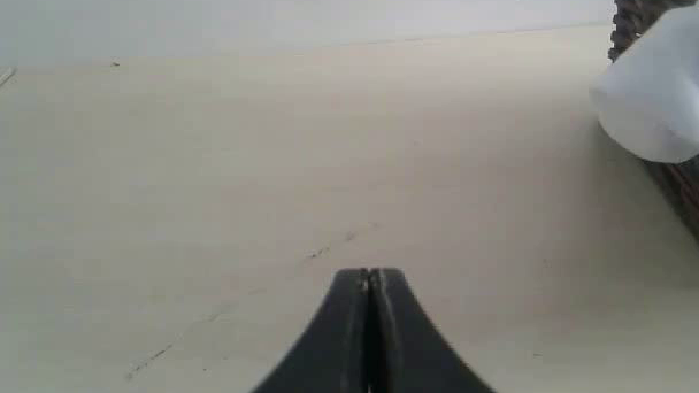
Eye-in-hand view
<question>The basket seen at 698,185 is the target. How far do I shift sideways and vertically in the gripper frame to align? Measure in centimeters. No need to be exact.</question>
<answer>21 centimetres right / 7 centimetres down</answer>
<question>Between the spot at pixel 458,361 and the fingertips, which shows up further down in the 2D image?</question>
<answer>the spot at pixel 458,361</answer>
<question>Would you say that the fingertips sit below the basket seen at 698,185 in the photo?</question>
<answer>yes</answer>
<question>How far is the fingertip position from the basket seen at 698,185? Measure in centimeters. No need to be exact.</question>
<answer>32 centimetres</answer>
